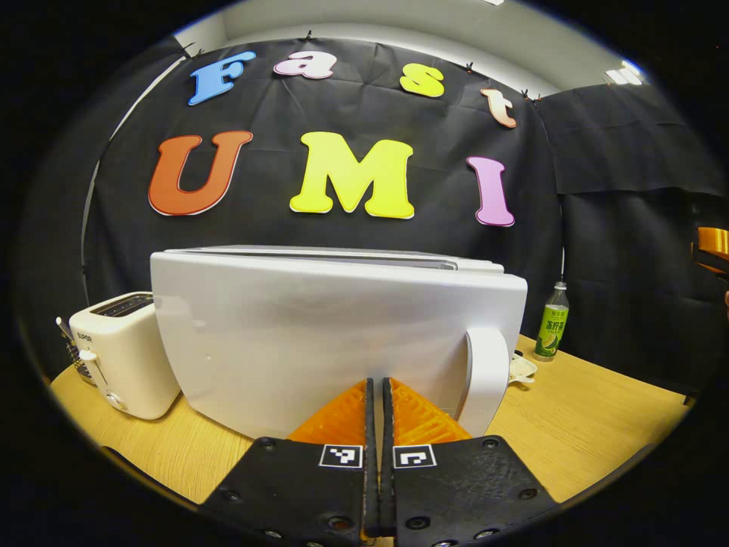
(1) From the camera, how far is the green-labelled bottle seen at (553, 323)?
Solution: 413 mm
(2) closer one? point (390, 146) / point (537, 431)
Solution: point (537, 431)
(3) Which is the more distant of point (547, 230) and point (350, 444)?
Solution: point (547, 230)
(4) Give the 3D distance separating point (246, 305) and the green-labelled bottle seen at (553, 323).
Solution: 573 mm
